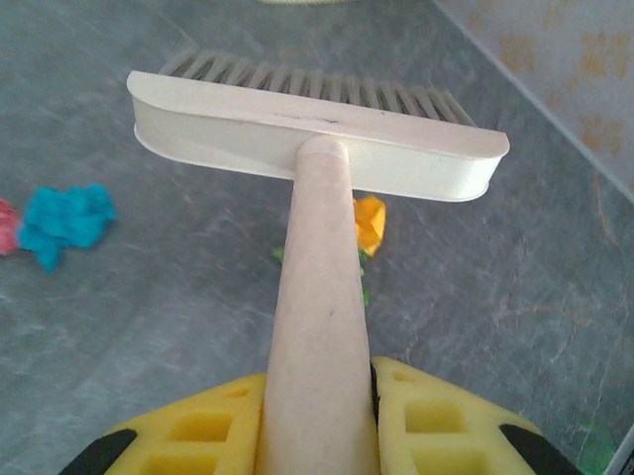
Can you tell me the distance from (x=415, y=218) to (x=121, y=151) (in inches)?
9.71

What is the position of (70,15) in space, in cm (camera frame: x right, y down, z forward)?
(-21.1, -19.5, 33.7)

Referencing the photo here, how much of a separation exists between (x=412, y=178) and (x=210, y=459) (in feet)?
0.410

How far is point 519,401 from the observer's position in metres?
0.300

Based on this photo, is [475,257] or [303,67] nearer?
[475,257]

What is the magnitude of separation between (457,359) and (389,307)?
2.59 inches

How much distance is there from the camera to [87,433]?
23.6 centimetres

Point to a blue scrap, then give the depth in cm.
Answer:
(61, 223), 26.2 cm

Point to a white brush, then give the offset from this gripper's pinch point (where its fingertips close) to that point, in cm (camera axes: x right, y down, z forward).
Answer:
(317,148), offset (0.1, -6.7, 4.6)

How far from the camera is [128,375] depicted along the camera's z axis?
0.825ft

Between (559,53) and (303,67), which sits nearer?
(303,67)

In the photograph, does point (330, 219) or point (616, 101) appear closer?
point (330, 219)

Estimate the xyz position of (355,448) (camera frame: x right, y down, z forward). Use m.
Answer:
(0.007, 0.037, 0.068)

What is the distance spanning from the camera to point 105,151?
301 mm

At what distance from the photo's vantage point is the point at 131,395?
24.8cm

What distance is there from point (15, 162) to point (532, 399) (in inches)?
16.98

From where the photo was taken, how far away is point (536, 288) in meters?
0.339

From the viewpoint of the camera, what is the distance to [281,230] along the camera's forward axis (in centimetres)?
30.8

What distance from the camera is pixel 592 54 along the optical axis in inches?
16.65
